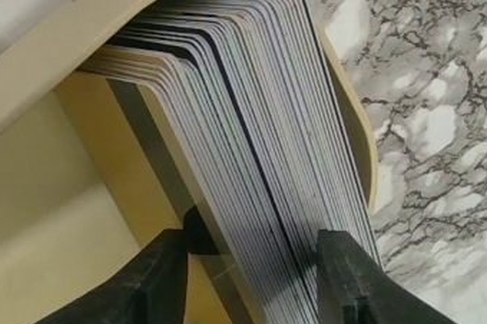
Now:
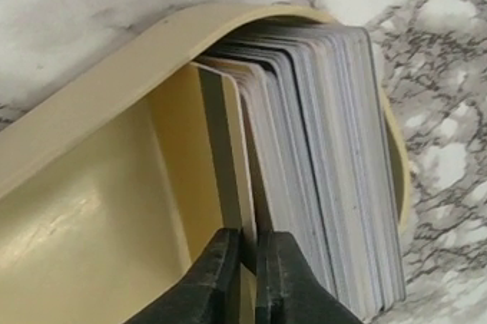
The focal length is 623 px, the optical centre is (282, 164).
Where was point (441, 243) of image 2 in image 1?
[430, 211]
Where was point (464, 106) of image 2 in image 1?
[454, 66]
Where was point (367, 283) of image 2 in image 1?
hidden
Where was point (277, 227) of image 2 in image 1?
moved
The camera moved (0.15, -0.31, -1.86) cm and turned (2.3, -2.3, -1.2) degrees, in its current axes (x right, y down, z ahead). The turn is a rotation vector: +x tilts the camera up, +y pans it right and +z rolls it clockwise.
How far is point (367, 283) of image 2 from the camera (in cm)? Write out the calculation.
Same point in image 1: hidden, so can't triangulate
Depth ≈ 16.6 cm
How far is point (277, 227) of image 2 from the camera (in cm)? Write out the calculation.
Same point in image 1: it moved, so can't triangulate
Depth ≈ 14.5 cm
